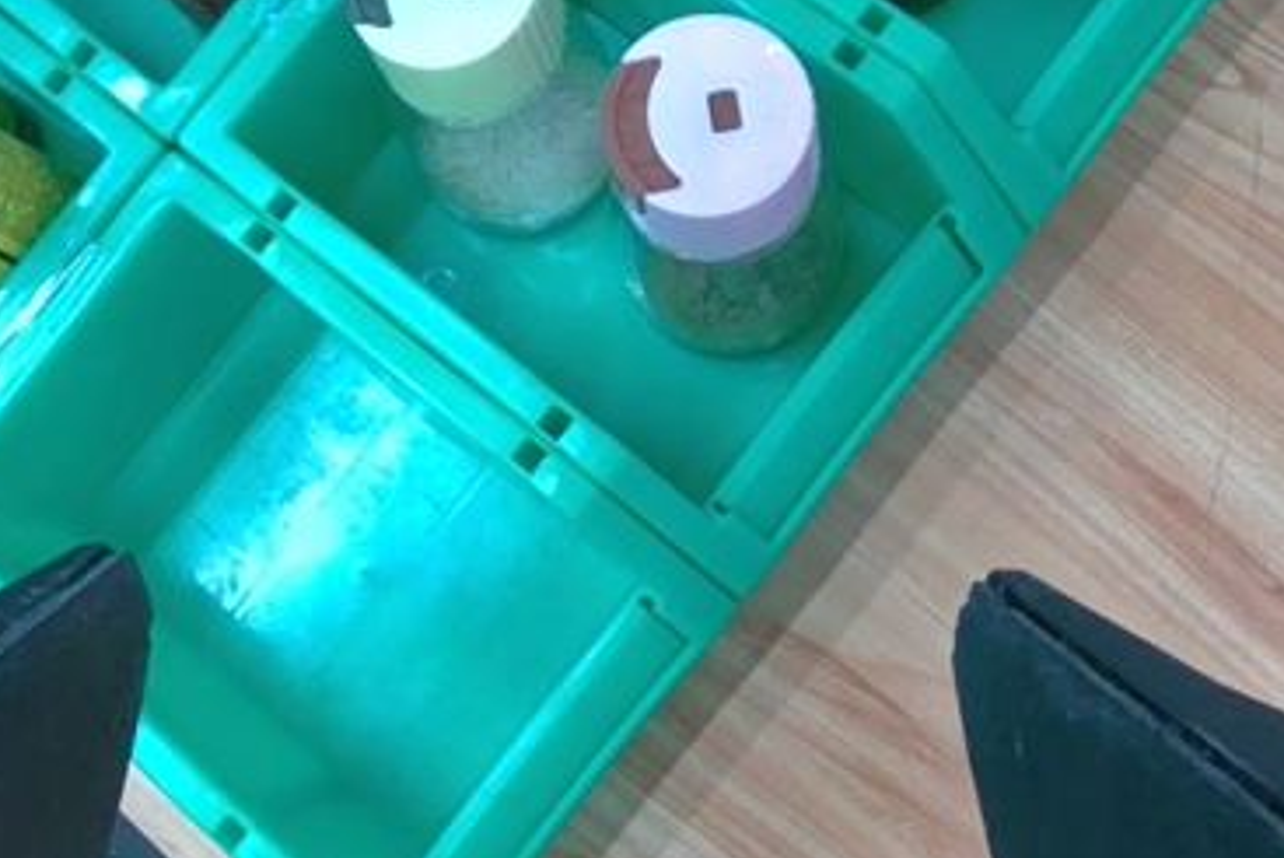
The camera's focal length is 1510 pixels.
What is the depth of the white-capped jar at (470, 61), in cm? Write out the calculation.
Actual size ≈ 4.4 cm
Edge pixels: (399, 97), (568, 13)
Apparent size = √((568 - 399)² + (97 - 13)²) = 189 px
Depth = focal length × actual size / apparent size = 1510 × 4.4 / 189 = 35.2 cm
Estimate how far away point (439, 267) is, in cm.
44.6
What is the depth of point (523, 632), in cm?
42.5
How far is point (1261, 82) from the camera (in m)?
0.417
